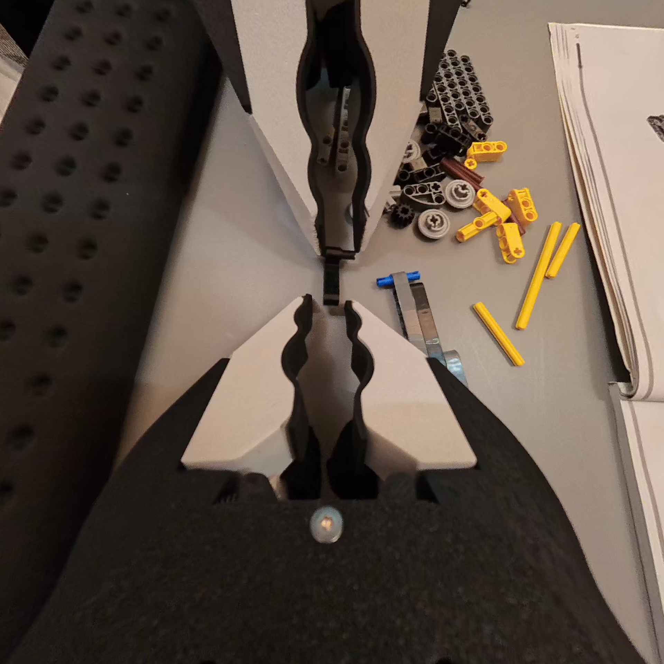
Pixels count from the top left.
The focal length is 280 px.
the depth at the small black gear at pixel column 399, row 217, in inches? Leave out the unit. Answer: 6.2
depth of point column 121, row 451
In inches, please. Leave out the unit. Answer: 5.3
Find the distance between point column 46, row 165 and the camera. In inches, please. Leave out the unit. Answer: 5.6
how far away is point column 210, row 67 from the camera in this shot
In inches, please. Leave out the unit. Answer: 6.8
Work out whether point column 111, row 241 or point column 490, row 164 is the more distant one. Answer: point column 490, row 164
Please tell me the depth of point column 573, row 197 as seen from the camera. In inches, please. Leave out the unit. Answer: 6.8
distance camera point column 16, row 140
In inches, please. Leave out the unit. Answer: 5.7
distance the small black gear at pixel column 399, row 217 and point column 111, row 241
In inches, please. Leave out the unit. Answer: 5.9
